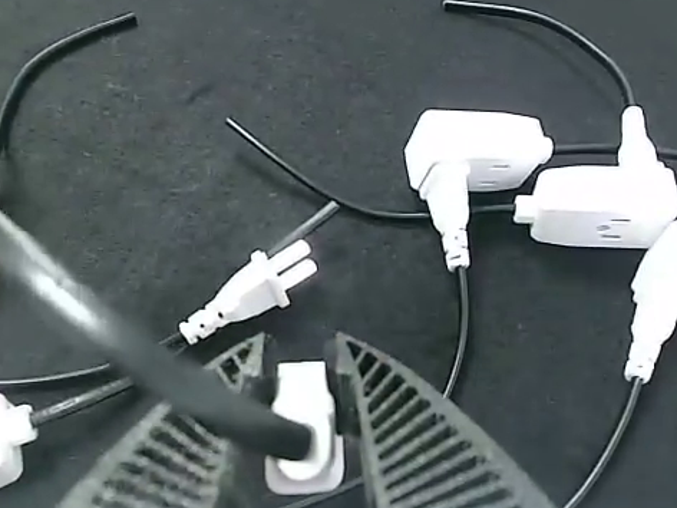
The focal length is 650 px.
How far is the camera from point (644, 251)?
25.1cm

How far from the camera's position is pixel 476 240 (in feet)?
0.832

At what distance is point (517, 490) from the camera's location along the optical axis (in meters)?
0.088

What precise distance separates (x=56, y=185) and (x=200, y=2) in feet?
0.410

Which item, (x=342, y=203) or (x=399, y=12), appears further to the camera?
(x=399, y=12)

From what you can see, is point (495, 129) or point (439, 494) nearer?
point (439, 494)

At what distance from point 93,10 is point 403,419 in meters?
0.295

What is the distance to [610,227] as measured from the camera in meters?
0.240

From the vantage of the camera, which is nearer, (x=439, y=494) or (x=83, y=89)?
(x=439, y=494)

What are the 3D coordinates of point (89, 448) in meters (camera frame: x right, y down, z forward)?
(-0.079, 0.062, 0.209)

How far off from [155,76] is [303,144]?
79 mm

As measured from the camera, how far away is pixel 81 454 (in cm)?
20.8

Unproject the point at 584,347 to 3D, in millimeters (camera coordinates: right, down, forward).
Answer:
(87, 33, 229)

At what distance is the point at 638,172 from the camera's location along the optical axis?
0.783 ft

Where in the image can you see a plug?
(301, 438)

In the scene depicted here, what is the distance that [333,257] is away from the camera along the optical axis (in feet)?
0.816

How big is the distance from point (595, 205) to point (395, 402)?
0.157 meters

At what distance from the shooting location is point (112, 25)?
319mm
